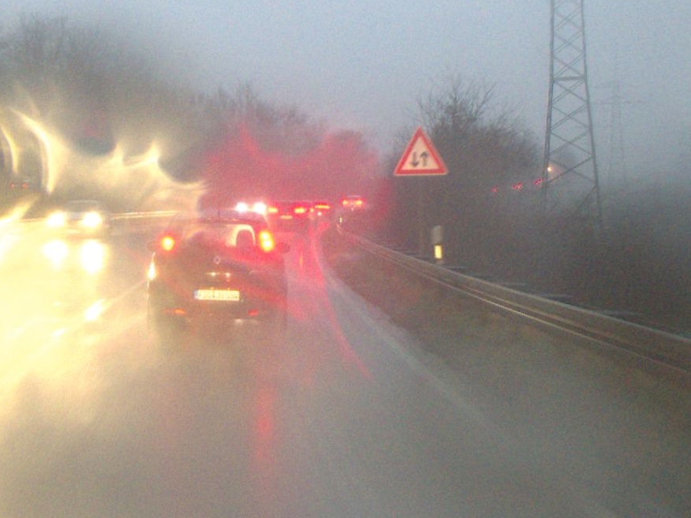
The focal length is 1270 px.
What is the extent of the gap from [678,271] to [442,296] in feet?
10.6

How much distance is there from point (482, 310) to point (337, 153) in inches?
153

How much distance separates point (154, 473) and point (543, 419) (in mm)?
3569

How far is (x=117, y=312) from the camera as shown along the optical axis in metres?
13.5

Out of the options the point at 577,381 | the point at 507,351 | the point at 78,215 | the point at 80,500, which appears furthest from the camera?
the point at 78,215

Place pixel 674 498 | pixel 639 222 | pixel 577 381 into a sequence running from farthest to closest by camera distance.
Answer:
pixel 639 222 → pixel 577 381 → pixel 674 498

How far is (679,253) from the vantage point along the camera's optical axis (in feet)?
55.0

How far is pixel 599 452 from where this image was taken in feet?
27.5

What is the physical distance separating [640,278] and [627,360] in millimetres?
9200

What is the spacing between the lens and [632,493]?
7.30 metres

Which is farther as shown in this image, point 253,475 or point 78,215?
point 78,215

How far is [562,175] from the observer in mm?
20179

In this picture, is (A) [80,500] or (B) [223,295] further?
(B) [223,295]

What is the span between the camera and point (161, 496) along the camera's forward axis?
6689 millimetres

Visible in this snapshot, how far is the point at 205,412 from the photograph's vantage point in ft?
44.7

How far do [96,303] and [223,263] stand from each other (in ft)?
4.73

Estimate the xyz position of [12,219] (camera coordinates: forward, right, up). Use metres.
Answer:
(50.90, -13.66, 1.52)

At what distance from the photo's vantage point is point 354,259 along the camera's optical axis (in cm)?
2025

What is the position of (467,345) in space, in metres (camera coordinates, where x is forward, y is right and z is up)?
(13.68, 1.28, -0.88)

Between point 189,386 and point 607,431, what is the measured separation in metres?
5.87

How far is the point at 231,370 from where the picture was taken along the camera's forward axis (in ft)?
44.9

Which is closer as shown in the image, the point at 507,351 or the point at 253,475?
the point at 253,475

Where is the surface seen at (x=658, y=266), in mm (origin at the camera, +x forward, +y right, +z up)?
(17155, 4081, -84)
